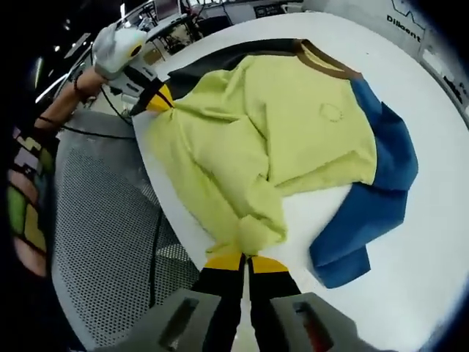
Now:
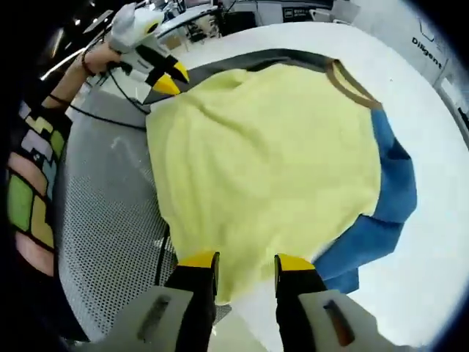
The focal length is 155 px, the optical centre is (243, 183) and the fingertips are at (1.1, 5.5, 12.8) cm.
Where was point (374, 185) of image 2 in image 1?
[370, 151]
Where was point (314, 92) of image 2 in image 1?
[291, 75]
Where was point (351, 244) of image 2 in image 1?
[353, 218]
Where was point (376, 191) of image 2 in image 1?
[373, 157]
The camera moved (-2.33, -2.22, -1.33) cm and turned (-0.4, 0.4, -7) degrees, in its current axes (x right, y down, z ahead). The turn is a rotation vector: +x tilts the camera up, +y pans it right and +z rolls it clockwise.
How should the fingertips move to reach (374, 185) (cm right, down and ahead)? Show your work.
Same point in image 1: (370, 151)
Lens distortion: too large to triangulate
Estimated depth ≈ 15.4 cm
Right of the camera ≈ 17.7 cm
Down from the camera ≈ 0.3 cm
Offset = (right, down, depth) - fingertips = (17.7, 0.3, 15.4) - (1.1, 5.5, 12.8) = (16.6, -5.2, 2.6) cm
If I closed now, would that point be between the fingertips? no
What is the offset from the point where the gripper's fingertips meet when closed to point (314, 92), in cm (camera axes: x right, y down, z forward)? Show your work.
Same point in image 1: (291, 75)
Lens distortion: too large to triangulate
Estimated depth ≈ 21.2 cm
Right of the camera ≈ 12.2 cm
Down from the camera ≈ -15.5 cm
Offset = (right, down, depth) - fingertips = (12.2, -15.5, 21.2) - (1.1, 5.5, 12.8) = (11.1, -21.0, 8.4) cm
If I closed now, would that point be between the fingertips? no
